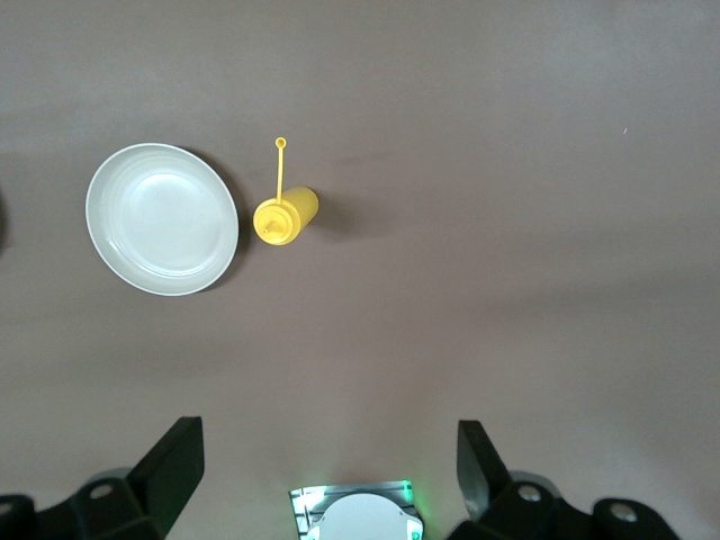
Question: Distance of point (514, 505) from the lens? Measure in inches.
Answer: 3.9

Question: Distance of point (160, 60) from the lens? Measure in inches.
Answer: 20.8

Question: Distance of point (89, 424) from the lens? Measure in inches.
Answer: 26.7

